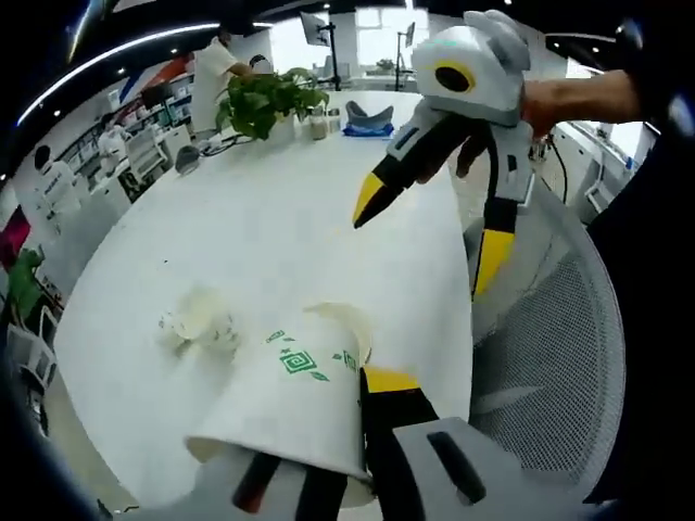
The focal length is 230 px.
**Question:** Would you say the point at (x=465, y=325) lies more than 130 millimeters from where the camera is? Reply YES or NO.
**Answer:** YES

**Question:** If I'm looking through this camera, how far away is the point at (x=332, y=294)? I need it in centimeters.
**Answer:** 32.7 centimeters

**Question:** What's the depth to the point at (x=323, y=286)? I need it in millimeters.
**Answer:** 337 millimeters

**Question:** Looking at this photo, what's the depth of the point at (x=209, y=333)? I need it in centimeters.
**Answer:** 21.5 centimeters

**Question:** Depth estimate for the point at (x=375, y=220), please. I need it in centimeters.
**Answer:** 42.3 centimeters

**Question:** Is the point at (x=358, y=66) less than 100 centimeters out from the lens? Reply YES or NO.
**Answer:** NO

